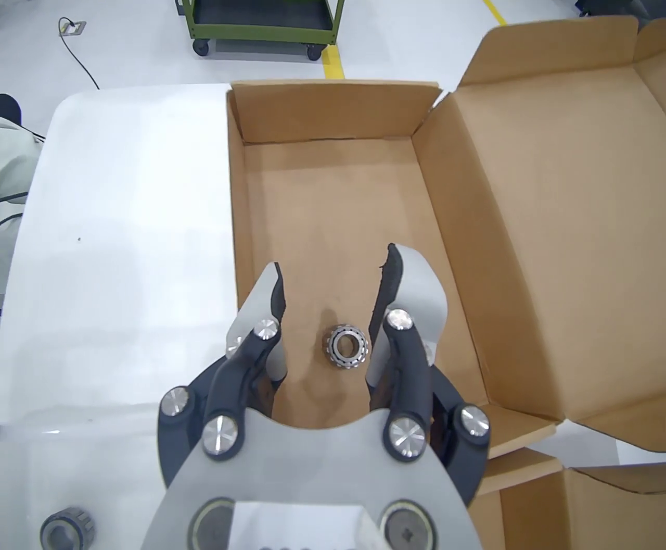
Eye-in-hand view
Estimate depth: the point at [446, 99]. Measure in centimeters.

That's 24.5cm.

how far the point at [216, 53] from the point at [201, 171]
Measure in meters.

approx 1.260m

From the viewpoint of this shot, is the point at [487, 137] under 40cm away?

yes

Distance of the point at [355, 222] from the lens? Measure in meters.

The camera is 0.254m from the point at [355, 222].

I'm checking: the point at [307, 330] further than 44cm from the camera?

no

